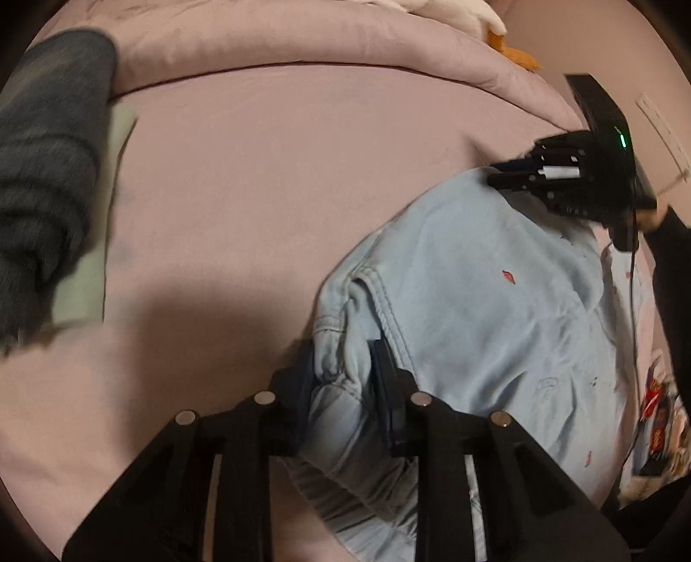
Pixel [289, 319] is farther from the camera than pixel [400, 476] by 3.0 centimetres.
The photo places pixel [315, 331] at a depth of 11.2 centimetres.
In camera coordinates, pixel [323, 261] has a depth of 13.1 centimetres.
Seen from the camera, pixel [409, 428] lies at a depth of 6.8 centimetres.
The camera is separated from pixel [156, 111] by 13.9 centimetres.
In this image, the depth of pixel [169, 173] is roughly 12.5 centimetres.
The distance from pixel [289, 319] to pixel [169, 173] is 11.7 centimetres.
